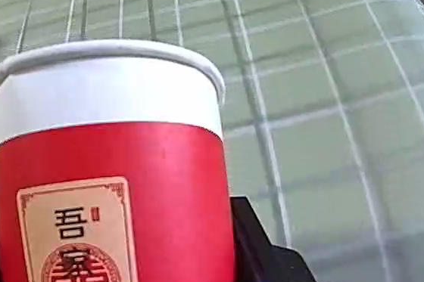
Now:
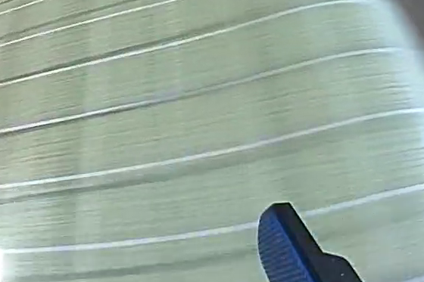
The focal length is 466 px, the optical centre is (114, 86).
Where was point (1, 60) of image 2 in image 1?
hidden
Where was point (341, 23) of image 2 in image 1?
out of view
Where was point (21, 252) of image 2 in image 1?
out of view
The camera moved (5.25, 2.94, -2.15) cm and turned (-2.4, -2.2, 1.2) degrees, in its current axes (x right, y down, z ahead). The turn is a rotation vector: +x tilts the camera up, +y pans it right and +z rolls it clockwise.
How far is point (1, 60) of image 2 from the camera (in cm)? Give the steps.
Match in image 1: hidden, so can't triangulate
Depth ≈ 28.0 cm
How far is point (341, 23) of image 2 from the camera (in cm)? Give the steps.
Match in image 1: out of view, so can't triangulate
Depth ≈ 19.9 cm
